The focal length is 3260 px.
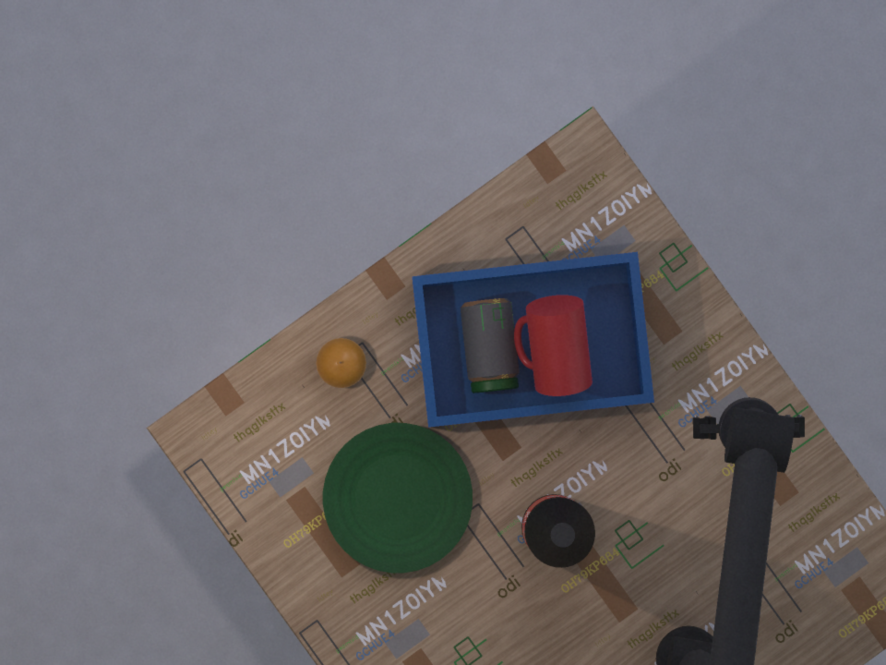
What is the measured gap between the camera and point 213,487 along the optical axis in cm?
437.7

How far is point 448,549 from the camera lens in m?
4.36

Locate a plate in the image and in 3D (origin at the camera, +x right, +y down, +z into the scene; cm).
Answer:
(397,498), at (-6.1, 22.2, 437.3)

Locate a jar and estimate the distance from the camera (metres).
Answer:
[490,344], 4.311 metres

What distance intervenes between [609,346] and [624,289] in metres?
0.08

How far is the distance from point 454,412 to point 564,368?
197 mm

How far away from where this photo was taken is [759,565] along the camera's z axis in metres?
3.81

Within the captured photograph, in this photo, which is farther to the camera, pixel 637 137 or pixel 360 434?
pixel 637 137

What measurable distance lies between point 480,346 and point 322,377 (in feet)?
0.70

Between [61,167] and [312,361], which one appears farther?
[61,167]

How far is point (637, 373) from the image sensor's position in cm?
437.9

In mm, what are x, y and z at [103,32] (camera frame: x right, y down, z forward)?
(-538, -475, 5176)

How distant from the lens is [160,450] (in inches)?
203.11

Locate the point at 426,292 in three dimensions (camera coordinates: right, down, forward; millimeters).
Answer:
(-22, -54, 4381)

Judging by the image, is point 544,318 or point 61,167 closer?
point 544,318

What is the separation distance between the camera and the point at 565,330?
423.9 cm

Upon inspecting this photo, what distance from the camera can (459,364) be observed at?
437.9 centimetres

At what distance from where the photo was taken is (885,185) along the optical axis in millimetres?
5171

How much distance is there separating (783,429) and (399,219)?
4.641 ft
